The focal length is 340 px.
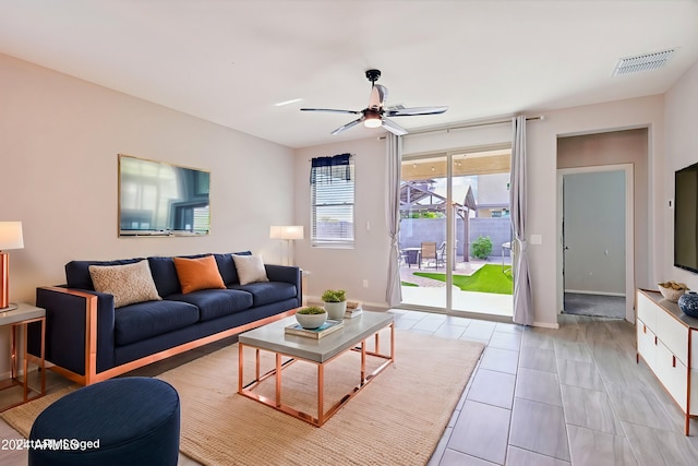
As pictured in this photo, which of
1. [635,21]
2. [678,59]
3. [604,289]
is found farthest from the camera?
[604,289]

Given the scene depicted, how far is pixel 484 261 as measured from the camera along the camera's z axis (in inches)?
189

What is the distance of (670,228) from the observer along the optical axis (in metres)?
3.49

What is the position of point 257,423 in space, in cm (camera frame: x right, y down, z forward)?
(-58, 122, 213)

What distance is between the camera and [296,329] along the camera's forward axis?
2.52 meters

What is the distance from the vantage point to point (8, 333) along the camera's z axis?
9.27ft

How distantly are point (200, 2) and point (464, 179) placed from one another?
3875mm

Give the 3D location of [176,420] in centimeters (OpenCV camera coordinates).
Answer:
(-78, 85, 152)

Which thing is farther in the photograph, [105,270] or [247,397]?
[105,270]

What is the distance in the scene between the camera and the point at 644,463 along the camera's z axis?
1787 mm

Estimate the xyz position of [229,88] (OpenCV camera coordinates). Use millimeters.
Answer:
(-1239, -1493, 3477)

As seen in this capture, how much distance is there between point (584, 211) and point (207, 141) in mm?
6185

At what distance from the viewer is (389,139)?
5133 mm

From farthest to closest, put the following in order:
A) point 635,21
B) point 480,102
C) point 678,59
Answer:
point 480,102
point 678,59
point 635,21

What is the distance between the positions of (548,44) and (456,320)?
10.8 ft

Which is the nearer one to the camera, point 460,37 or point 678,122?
point 460,37

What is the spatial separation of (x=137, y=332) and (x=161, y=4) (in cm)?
237

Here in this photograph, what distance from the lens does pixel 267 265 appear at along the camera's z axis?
463cm

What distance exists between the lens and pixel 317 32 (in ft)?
8.15

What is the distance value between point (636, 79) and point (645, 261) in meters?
2.37

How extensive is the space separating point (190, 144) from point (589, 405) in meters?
4.80

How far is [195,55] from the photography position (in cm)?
280
